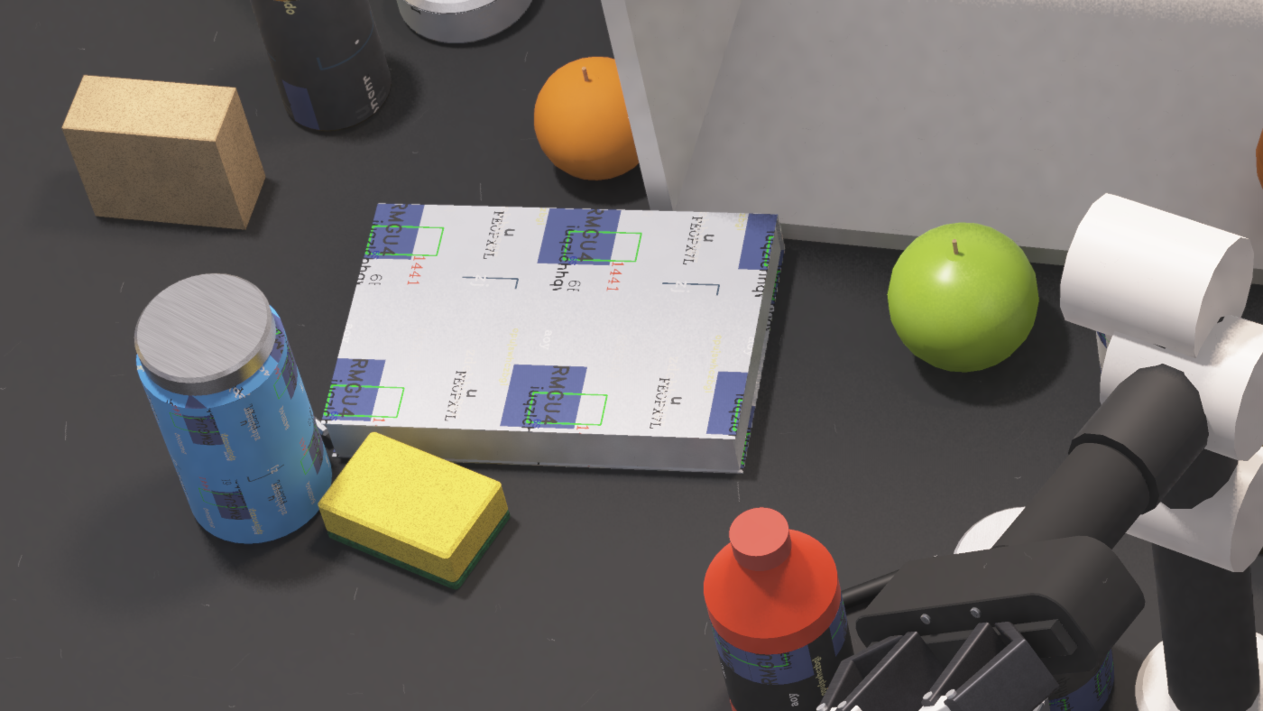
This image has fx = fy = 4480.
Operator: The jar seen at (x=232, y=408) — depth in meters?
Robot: 2.38 m
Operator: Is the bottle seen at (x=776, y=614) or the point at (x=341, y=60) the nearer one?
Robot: the bottle seen at (x=776, y=614)
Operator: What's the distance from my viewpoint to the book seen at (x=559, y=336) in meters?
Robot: 2.49 m
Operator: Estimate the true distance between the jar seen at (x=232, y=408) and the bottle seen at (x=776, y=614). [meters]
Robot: 0.33 m
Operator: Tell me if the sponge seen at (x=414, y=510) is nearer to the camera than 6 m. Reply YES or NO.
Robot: YES
